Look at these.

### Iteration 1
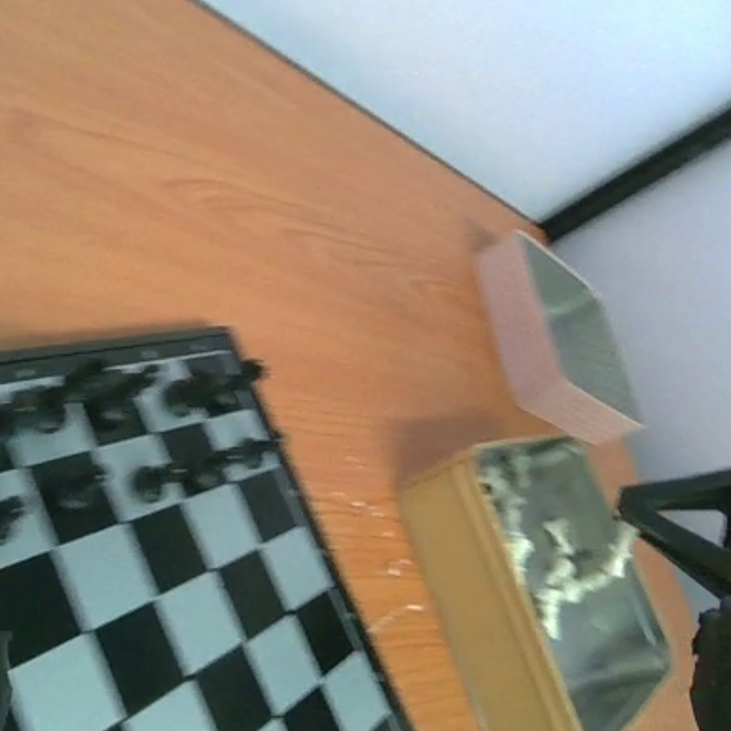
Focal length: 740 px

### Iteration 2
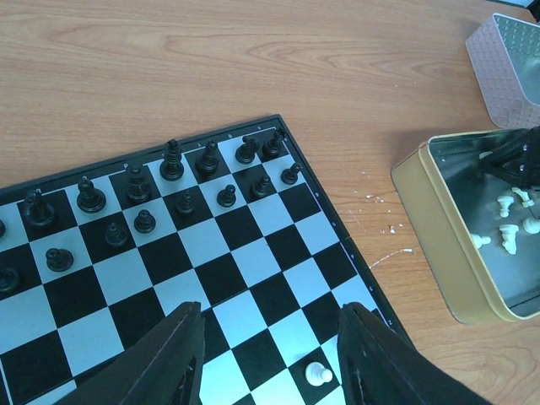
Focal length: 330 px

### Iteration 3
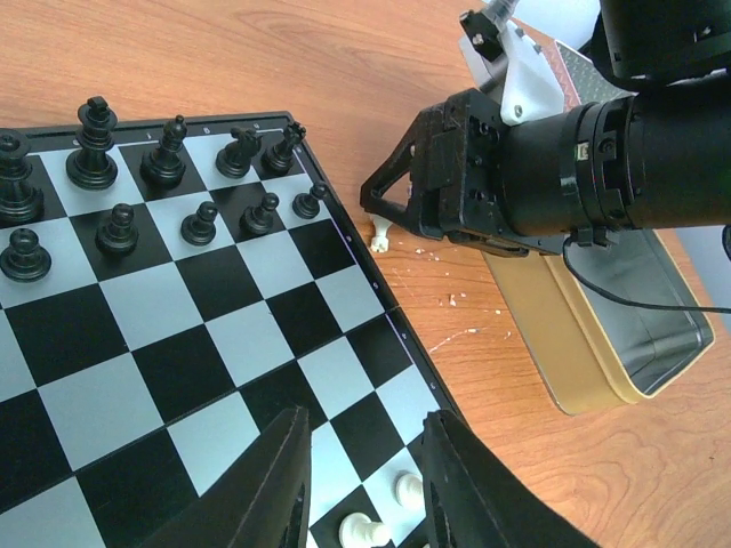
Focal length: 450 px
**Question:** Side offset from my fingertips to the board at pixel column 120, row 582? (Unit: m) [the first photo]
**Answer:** It's 0.085 meters left.

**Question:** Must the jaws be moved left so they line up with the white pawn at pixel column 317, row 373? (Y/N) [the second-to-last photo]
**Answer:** N

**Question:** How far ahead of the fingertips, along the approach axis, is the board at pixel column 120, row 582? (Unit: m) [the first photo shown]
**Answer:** 0.143 meters along the approach axis.

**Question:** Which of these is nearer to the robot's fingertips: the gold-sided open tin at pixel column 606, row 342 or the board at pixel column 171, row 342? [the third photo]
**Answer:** The nearer one: the board.

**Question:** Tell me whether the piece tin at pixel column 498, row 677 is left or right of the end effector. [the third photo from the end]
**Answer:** Hmm, right.

